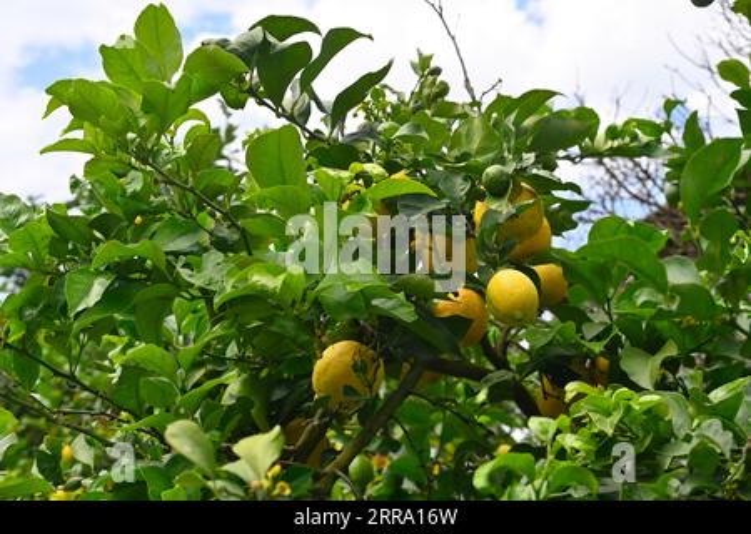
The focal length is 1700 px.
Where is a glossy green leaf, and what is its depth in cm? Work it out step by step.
Position in the image: (708, 172)
Opposite edges: (685, 209), (735, 139)
Size in pixels = √((735 − 685)² + (209 − 139)²) = 86 px
True size ≈ 8.9 cm
Distance from the camera = focal length × true size / size in pixels = 1700 × 8.9 / 86 = 175.9 cm
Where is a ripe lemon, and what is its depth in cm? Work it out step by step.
Position in the image: (347, 371)
Opposite edges: (312, 381), (381, 362)
Size in pixels = √((381 − 312)² + (381 − 362)²) = 72 px
True size ≈ 7.2 cm
Distance from the camera = focal length × true size / size in pixels = 1700 × 7.2 / 72 = 170.0 cm
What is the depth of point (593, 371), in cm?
188.3
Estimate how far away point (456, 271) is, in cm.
178.9
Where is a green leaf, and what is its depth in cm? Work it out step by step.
Position in the image: (630, 257)
Opposite edges: (591, 242), (666, 274)
Size in pixels = √((666 − 591)² + (274 − 242)²) = 82 px
True size ≈ 8.3 cm
Distance from the camera = focal length × true size / size in pixels = 1700 × 8.3 / 82 = 172.1 cm
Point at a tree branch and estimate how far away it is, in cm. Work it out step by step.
Position in the image: (369, 429)
Opposite edges: (317, 493), (423, 367)
Size in pixels = √((423 − 317)² + (493 − 367)²) = 165 px
True size ≈ 16.7 cm
Distance from the camera = focal length × true size / size in pixels = 1700 × 16.7 / 165 = 172.1 cm
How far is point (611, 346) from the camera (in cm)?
185.0
